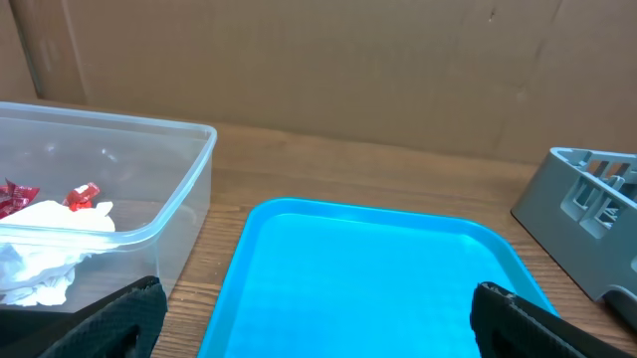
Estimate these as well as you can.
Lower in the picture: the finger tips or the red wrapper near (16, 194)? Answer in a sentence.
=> The finger tips are lower in the picture.
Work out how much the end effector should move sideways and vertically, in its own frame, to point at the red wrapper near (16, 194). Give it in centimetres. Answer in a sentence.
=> In the gripper frame, pointing the fingers straight at the red wrapper near (16, 194) calls for a shift of 29.7 centimetres to the left and 7.9 centimetres down.
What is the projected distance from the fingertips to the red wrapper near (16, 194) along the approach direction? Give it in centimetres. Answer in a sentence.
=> Moving straight along its axis, the tool tip reaches the level of the red wrapper near (16, 194) after 20.4 centimetres.
